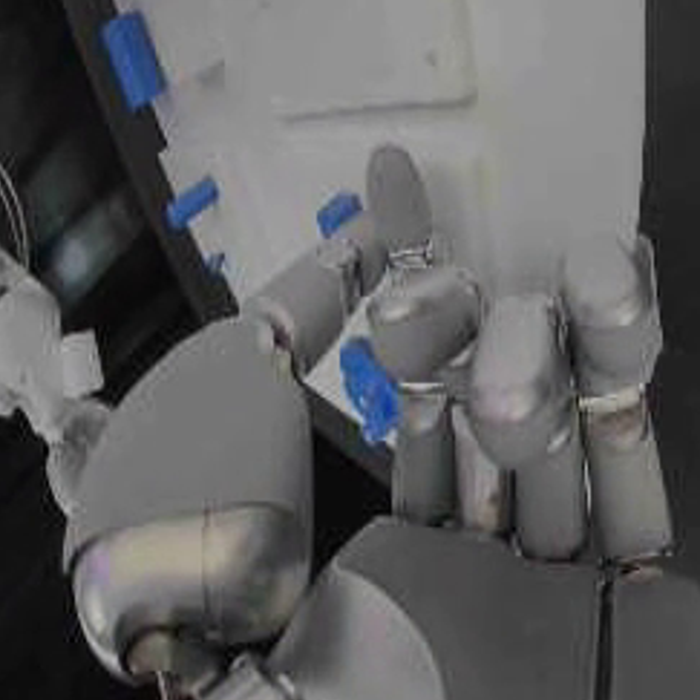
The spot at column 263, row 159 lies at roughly 8 inches from the camera.
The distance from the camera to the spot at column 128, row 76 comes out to 10 inches.
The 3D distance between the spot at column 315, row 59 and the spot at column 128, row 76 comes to 8 inches.
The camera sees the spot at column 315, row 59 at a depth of 5 inches.
